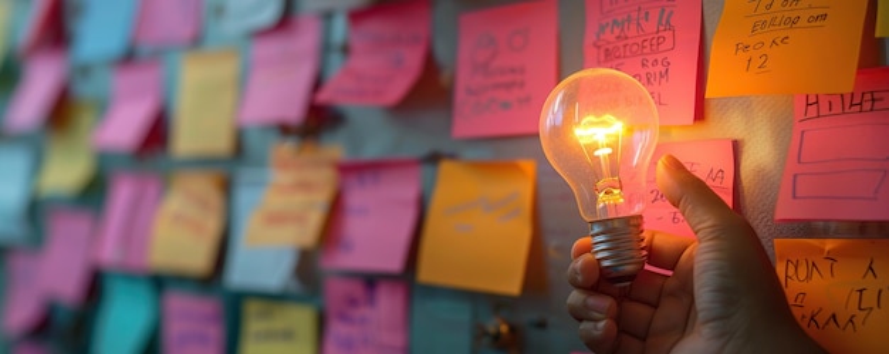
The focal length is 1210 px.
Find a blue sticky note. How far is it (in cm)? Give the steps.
Location: (252, 256)
Edges: (239, 171), (266, 292)
Size in pixels = √((266 - 239)² + (292 - 171)²) = 124 px
Physical size ≈ 8.5 cm
Distance from the camera = focal length × physical size / size in pixels = 1210 × 8.5 / 124 = 82.9 cm
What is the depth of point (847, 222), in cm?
56.1
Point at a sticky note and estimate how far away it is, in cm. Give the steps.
Location: (479, 226)
Edges: (459, 287), (502, 161)
Size in pixels = √((502 - 459)² + (287 - 161)²) = 133 px
Physical size ≈ 7.6 cm
Distance from the camera = focal length × physical size / size in pixels = 1210 × 7.6 / 133 = 69.1 cm
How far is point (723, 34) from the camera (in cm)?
58.7
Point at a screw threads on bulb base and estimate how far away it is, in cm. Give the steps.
Location: (619, 248)
Edges: (614, 218), (625, 285)
Size in pixels = √((625 - 614)² + (285 - 218)²) = 68 px
Physical size ≈ 3.1 cm
Distance from the camera = focal length × physical size / size in pixels = 1210 × 3.1 / 68 = 55.2 cm
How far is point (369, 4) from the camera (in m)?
0.771
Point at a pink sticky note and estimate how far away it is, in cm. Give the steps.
Location: (374, 216)
Edges: (351, 269), (396, 161)
Size in pixels = √((396 - 351)² + (269 - 161)²) = 117 px
Physical size ≈ 7.4 cm
Distance from the camera = focal length × physical size / size in pixels = 1210 × 7.4 / 117 = 76.5 cm
